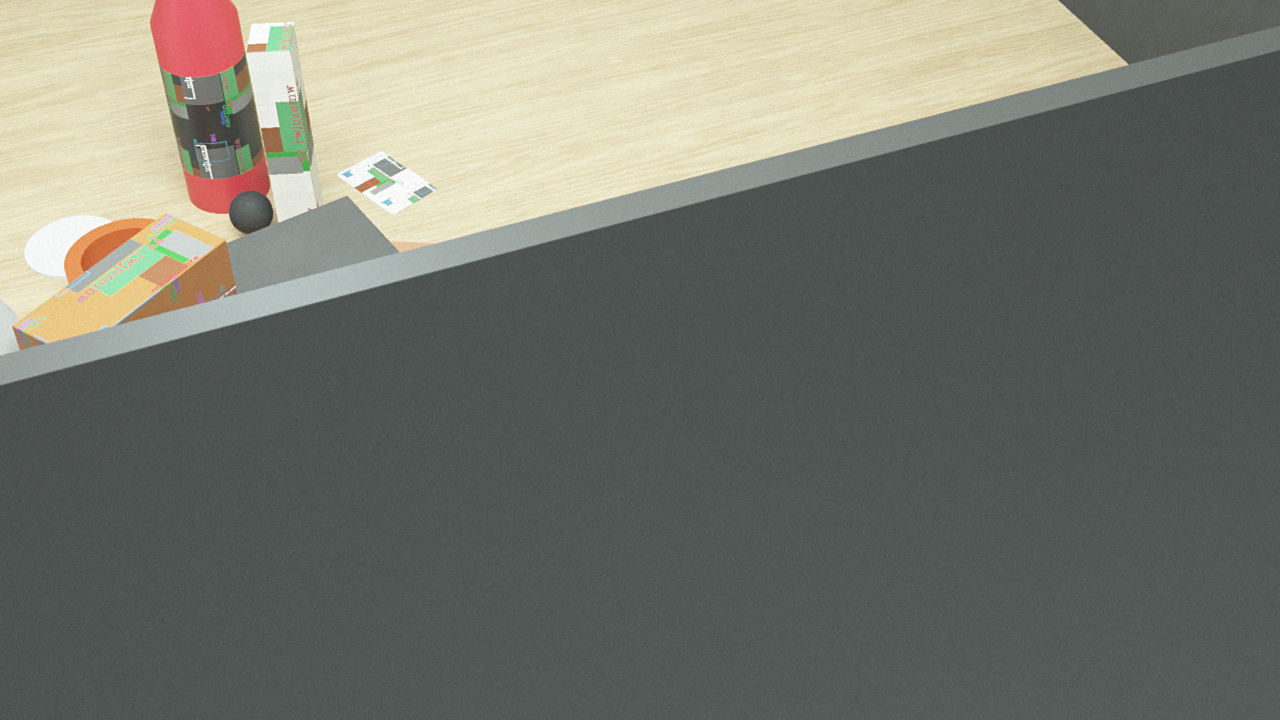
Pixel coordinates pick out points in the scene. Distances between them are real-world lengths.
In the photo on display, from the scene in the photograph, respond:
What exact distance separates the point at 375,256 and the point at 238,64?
0.804 ft

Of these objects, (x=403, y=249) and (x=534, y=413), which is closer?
(x=534, y=413)

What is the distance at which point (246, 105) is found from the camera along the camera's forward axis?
5.316ft

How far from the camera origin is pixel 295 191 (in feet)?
5.287

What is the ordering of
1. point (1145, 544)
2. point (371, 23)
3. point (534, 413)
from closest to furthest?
point (534, 413) → point (1145, 544) → point (371, 23)

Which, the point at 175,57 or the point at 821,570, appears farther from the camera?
the point at 175,57

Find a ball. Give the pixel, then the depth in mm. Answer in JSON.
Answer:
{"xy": [250, 211], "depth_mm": 1623}

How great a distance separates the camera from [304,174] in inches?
62.98

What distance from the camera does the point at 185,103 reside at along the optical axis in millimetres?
1593

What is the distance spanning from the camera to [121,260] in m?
1.292

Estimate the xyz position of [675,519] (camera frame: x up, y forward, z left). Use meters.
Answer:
(-0.091, 1.036, -0.020)

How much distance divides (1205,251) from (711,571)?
347mm

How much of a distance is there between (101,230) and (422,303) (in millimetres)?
813

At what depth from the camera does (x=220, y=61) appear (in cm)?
157.2

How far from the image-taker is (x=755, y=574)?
1098 millimetres

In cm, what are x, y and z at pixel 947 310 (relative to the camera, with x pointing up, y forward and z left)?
(2.8, 101.1, -17.1)

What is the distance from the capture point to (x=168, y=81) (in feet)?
5.208

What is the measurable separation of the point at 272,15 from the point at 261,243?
1.674 ft
